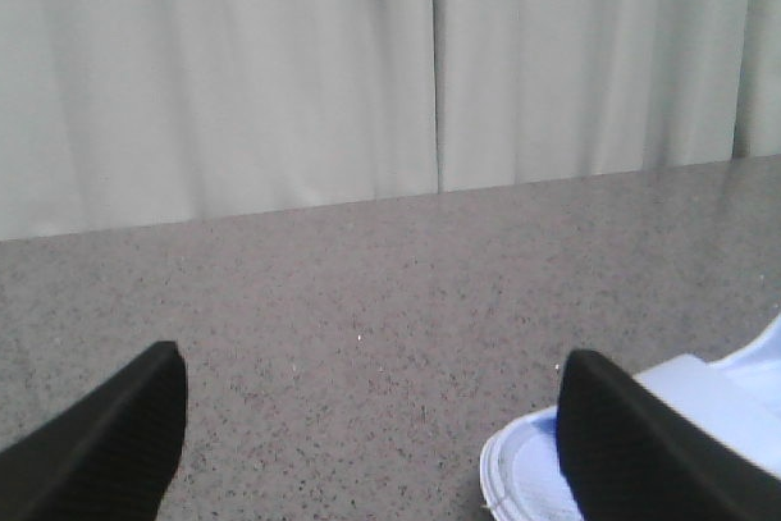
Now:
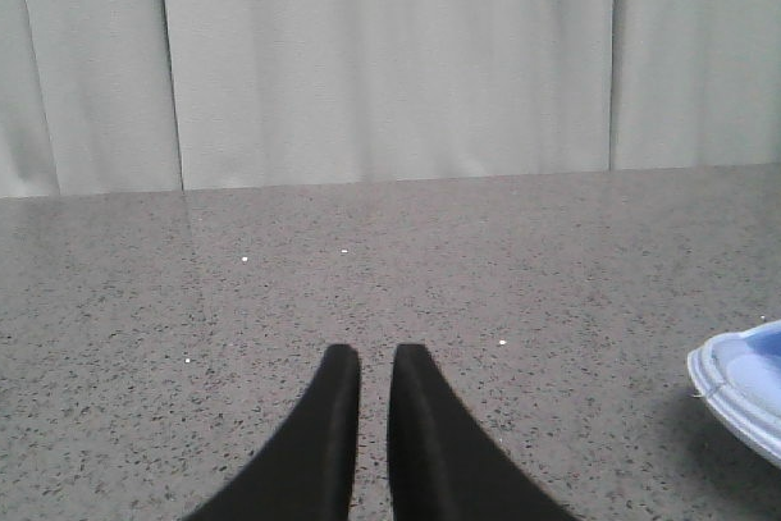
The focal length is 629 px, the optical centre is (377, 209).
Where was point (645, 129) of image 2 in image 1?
[468, 152]
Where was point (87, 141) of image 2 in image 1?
out of view
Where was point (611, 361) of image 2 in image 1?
[425, 437]
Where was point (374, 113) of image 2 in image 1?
[204, 146]
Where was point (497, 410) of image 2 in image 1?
[316, 515]
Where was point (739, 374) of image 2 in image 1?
[524, 466]
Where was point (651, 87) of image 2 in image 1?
[471, 114]
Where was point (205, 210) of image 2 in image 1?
[14, 271]
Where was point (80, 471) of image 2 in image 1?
out of view
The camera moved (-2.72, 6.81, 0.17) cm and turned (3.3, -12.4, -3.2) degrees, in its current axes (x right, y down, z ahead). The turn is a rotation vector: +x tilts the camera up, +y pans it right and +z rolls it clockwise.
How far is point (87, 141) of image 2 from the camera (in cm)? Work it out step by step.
Match in image 1: out of view, so can't triangulate
Estimated depth ≈ 61.8 cm
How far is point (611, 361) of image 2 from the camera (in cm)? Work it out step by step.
Match in image 1: (425, 437)
Lens distortion: small
Without the rotation = (425, 437) rotated by (-3.3, 12.4, 3.2) degrees = (554, 496)
Parallax in y = 496 - 361 = 135 px
Pixels from centre = 496 - 209 = 287 px
Depth = (focal length * move down - pixels from centre * move ahead) / parallax = (629 * 6.81 - 287 * 0.17) / 135 = (4283.49 - 48.79) / 135 = 4234.7 / 135 = 31.4 cm
